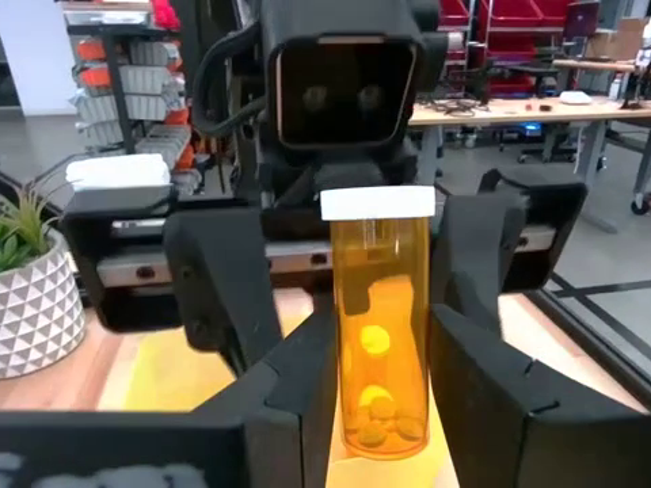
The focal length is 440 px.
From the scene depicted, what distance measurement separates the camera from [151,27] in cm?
237.5

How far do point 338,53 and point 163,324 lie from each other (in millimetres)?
116

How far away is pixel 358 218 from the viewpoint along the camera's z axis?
95mm

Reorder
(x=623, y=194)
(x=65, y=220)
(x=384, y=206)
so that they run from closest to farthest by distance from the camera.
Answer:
(x=384, y=206) < (x=65, y=220) < (x=623, y=194)

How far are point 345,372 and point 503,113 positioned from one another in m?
2.701

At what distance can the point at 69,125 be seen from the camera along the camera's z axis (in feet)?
15.599

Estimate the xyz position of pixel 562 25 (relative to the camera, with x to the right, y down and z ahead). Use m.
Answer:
(2.233, -2.066, 4.051)

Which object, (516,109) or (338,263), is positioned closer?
(338,263)

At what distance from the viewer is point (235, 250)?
130 millimetres

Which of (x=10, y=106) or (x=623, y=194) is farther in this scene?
(x=10, y=106)

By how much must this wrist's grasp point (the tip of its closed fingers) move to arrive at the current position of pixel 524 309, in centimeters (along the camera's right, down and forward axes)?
(25.3, 6.9, 46.9)

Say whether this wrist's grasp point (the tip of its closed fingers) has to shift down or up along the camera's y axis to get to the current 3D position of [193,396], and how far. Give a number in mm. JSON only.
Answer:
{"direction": "down", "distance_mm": 136}

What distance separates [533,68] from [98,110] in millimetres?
3349

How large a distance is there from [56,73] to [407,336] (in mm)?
5477

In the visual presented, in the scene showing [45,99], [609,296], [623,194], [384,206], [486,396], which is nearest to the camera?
[486,396]

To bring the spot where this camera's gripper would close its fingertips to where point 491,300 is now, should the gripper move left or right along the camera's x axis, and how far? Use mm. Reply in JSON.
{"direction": "right", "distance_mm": 36}

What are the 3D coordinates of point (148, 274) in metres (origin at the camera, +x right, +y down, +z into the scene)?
(-0.062, 0.011, 0.154)

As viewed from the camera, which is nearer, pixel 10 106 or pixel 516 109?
pixel 516 109

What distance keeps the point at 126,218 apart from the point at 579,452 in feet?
0.424

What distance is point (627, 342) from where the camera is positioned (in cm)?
180.6

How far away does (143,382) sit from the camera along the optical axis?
0.394 metres

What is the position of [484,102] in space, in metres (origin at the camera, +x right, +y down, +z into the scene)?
(1.025, -0.910, 2.787)

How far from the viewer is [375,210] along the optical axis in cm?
9.4

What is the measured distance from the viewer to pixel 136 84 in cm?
238.8

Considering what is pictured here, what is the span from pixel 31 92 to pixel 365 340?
5574 millimetres

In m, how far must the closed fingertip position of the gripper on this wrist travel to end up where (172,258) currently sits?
0.068

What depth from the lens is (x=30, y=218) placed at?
18.79 inches
